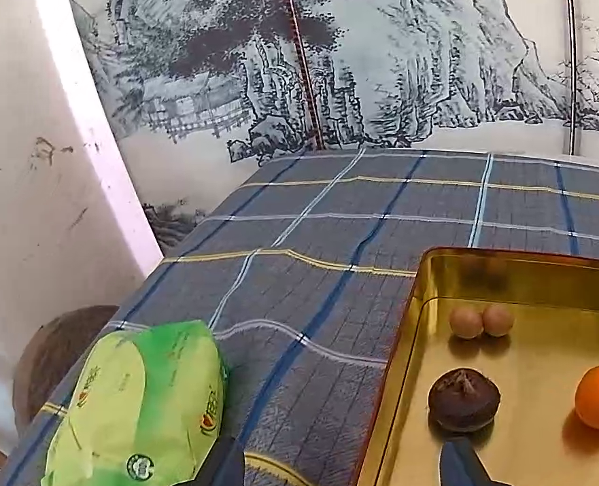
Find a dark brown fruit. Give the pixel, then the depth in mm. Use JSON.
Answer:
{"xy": [462, 400], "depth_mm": 202}

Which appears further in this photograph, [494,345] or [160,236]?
[160,236]

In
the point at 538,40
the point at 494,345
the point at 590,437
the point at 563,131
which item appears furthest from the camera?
the point at 563,131

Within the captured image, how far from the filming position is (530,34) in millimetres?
597

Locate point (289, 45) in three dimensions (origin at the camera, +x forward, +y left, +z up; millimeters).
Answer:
(734, 27, 379)

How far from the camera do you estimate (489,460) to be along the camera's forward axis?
7.46 inches

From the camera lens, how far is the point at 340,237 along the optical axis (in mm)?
441

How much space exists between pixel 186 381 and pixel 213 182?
0.76m

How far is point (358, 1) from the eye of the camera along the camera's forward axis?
2.157 feet

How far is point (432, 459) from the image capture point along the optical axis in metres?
0.20

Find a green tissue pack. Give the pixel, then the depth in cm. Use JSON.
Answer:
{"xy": [139, 413], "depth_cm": 20.2}

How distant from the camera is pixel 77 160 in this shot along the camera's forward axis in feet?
3.06

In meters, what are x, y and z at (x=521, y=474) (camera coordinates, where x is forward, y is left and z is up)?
(0.176, -0.120, -0.120)

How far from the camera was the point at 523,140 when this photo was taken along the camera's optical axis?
0.70m

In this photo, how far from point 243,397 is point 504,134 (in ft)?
2.26

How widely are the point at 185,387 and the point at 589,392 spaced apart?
0.23 meters

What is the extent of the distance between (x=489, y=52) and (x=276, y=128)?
43.3cm

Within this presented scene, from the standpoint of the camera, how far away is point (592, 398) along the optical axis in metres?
0.17

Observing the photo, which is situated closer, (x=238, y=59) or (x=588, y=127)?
(x=588, y=127)
